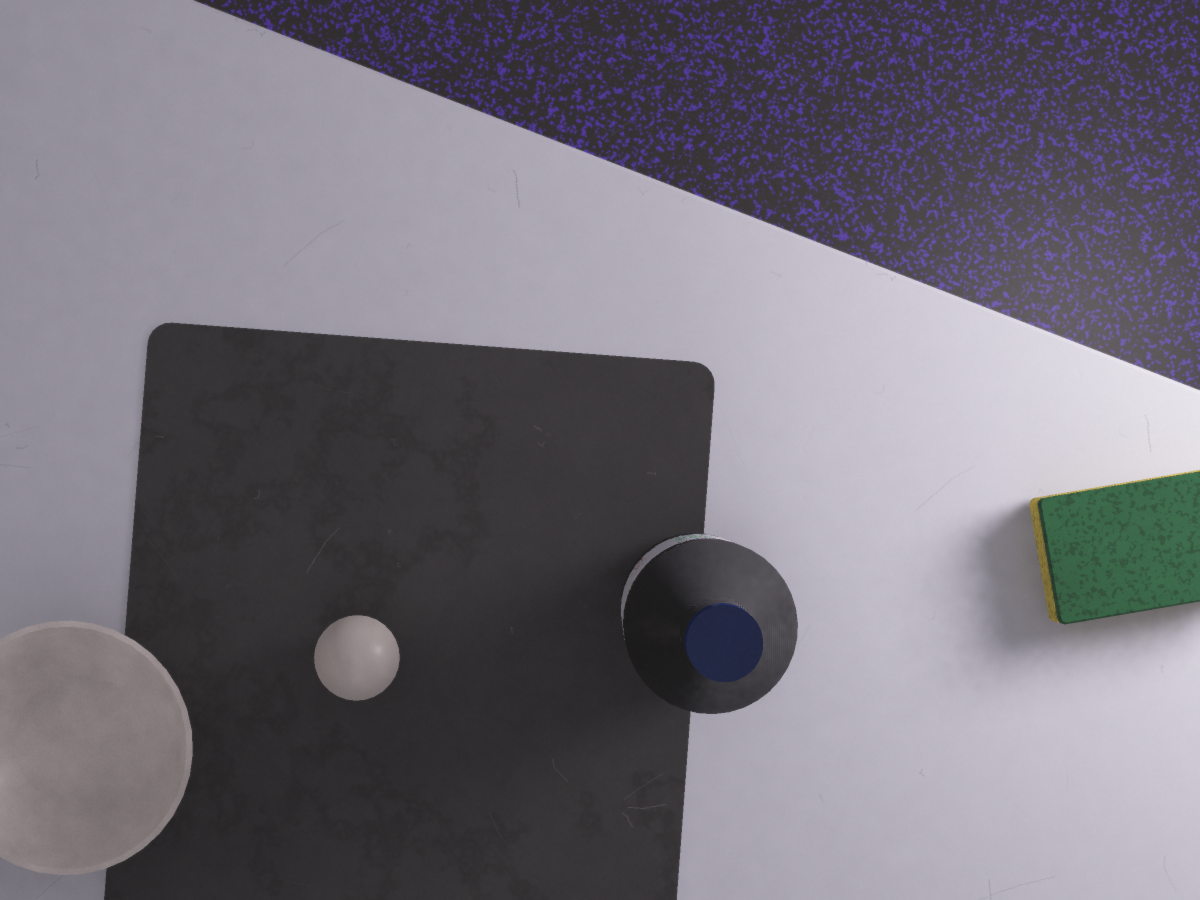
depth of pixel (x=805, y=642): 1.23 m
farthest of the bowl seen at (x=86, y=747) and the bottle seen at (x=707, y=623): the bowl
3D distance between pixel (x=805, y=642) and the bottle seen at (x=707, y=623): 0.31 m
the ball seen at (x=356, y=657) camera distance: 1.19 m
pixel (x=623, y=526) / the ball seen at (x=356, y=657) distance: 0.15 m
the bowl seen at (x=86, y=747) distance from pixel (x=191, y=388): 0.19 m
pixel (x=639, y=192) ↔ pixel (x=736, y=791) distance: 0.31 m
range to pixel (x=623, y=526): 1.23 m
